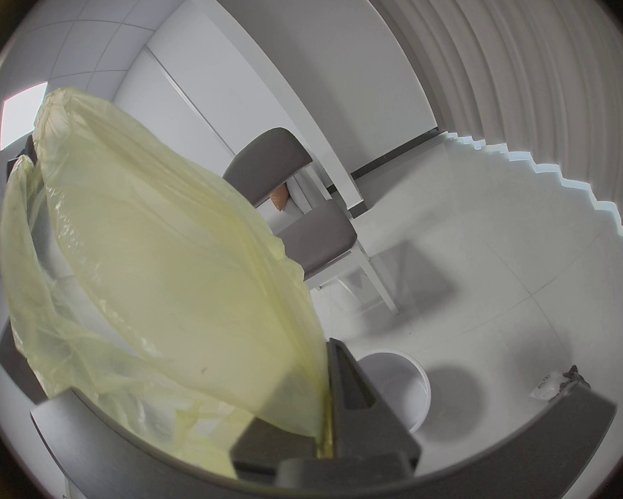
> Identify whichever of the surface at 291,248 and the surface at 447,186 lies farther from the camera.
A) the surface at 291,248
B) the surface at 447,186
B
> Depth comparison between the surface at 318,200 and the surface at 410,384: which is farther?
A) the surface at 318,200
B) the surface at 410,384
A
> I want the one farther from the camera, the surface at 361,263 or the surface at 393,219.
A) the surface at 361,263
B) the surface at 393,219
B
> From this vantage point, how far off is the surface at 234,124?
A) 31.2 centimeters
B) 159.4 centimeters
C) 53.8 centimeters
D) 92.6 centimeters
B
